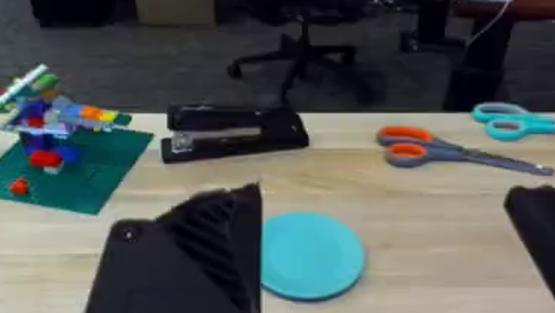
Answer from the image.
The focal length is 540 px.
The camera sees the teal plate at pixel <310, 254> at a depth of 53cm.
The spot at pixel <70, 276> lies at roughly 51cm from the camera.
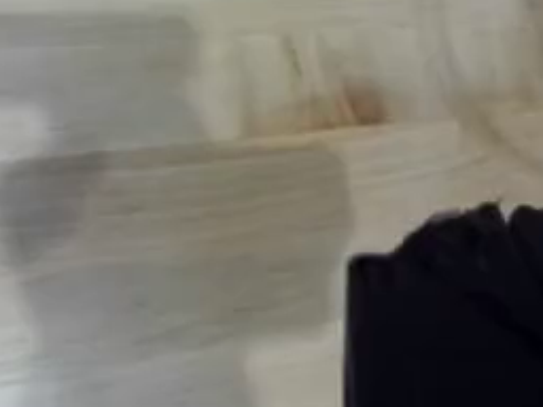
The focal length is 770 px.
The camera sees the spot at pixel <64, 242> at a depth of 33cm.
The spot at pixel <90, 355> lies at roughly 34cm from the camera.
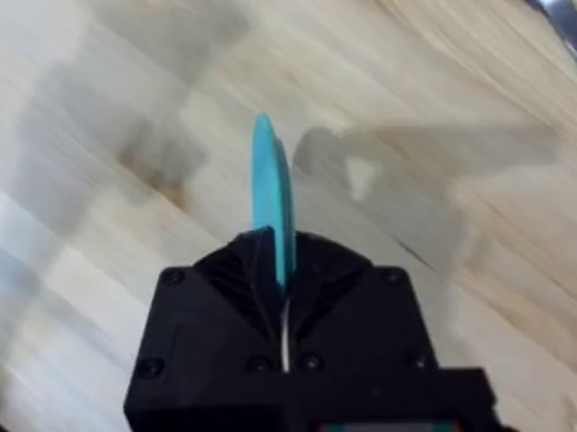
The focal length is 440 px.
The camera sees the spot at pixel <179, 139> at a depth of 37cm.
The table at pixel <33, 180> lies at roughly 40cm from the camera.
